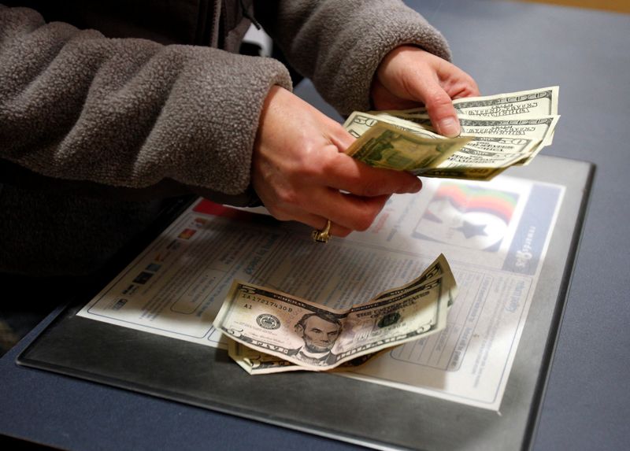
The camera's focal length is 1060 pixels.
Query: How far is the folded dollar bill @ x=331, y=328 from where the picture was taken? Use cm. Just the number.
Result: 66.9
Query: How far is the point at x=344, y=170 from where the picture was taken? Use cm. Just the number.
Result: 64.0
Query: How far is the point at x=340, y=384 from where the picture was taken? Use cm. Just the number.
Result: 63.3
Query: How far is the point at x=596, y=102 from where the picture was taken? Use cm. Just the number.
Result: 93.9
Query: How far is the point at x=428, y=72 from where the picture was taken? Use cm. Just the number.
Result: 76.5
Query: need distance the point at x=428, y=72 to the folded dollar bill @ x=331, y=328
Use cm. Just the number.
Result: 21.3
